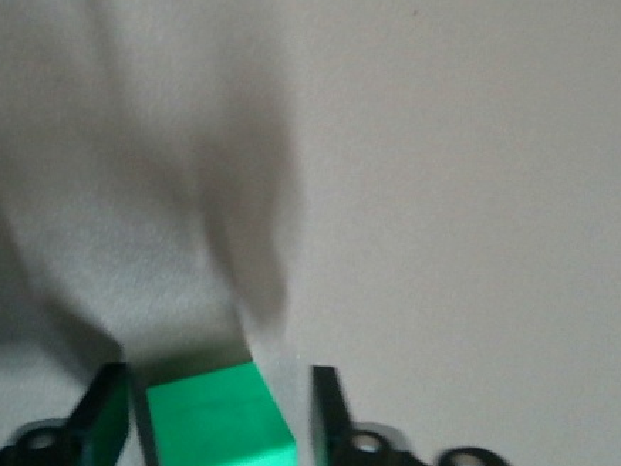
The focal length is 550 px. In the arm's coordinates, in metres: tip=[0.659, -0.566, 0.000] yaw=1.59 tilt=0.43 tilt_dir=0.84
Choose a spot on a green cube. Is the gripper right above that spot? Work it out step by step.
Green cube: at (219, 456)
Going straight down, the gripper lands at: (219, 417)
Error right in the picture ≈ -0.007 m
Error up in the picture ≈ 0.012 m (as if seen from straight overhead; perspective puts the point's pixel below the landing spot)
Picture right, in the arm's axes = (cos(yaw), sin(yaw)) = (cos(1.59), sin(1.59)) = (-0.019, 1.000)
Picture up, in the arm's axes = (-sin(yaw), cos(yaw)) = (-1.000, -0.019)
Move = error right × picture right + error up × picture up = -0.007 × (-0.019, 1.000) + 0.012 × (-1.000, -0.019) = (-0.012, -0.007) m
Goal = tip + move = (0.659, -0.566) + (-0.012, -0.007) = (0.647, -0.573) m
Distance to move = √((-0.012)² + (-0.007)²) = 0.014 m
Lined up (within 0.02 m)? 0.014 < 0.02, so yes
